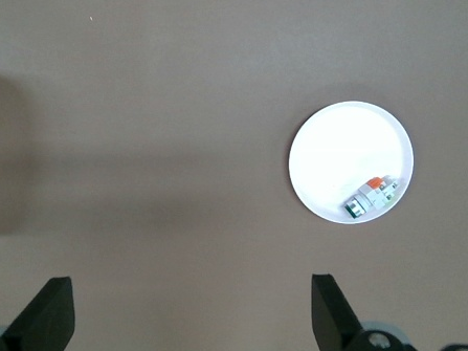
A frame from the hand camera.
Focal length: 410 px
Query: Test: the white plate at <353, 141> width greater than 35cm?
Result: no
Query: Tell me the distance from the viewpoint to the white plate at <353, 141>.
Result: 61.2cm.
